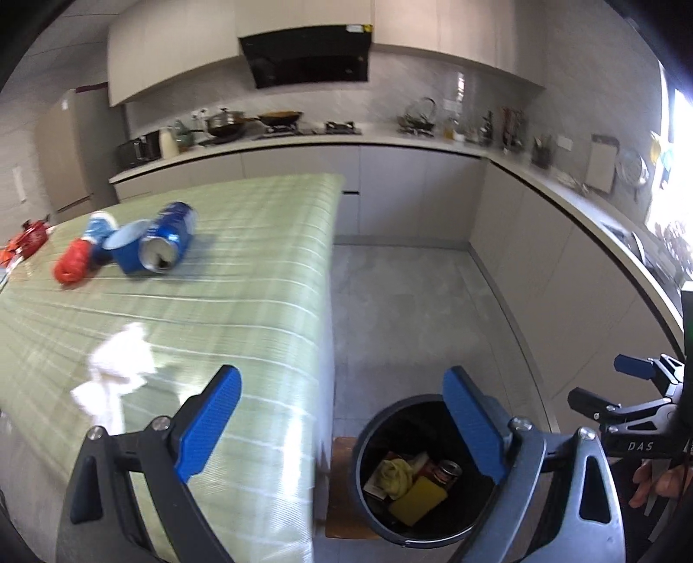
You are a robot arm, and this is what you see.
the blue can at (167,243) depth ... 26.6 cm
range to the spot at (121,326) ... 22.3 cm
3D distance between the blue cup at (127,250) and the green-tiled counter at (243,277) ... 18.9 cm
front-most of the spot at (284,195), the green-tiled counter at (243,277) ... The green-tiled counter at (243,277)
the spot at (278,357) z distance from camera ... 20.4 cm
